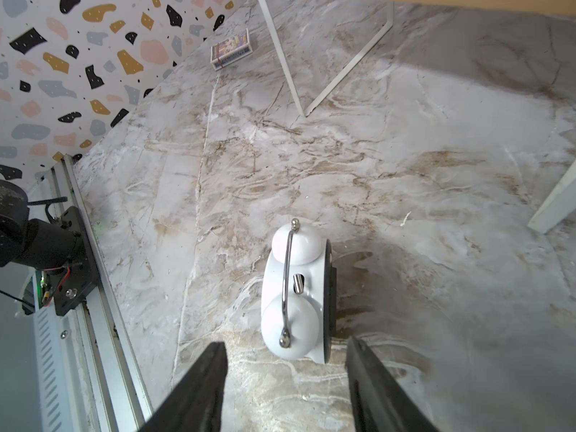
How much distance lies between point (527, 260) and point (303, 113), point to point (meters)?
That's roughly 0.288 m.
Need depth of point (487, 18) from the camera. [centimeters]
Roughly 32.0 cm.
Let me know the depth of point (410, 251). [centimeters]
It's 22.9 cm away.
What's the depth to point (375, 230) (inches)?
The camera is 9.8 in from point (375, 230).
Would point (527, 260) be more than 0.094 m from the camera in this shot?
Yes
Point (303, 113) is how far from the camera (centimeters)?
It's roughly 35.0 cm from the lens.
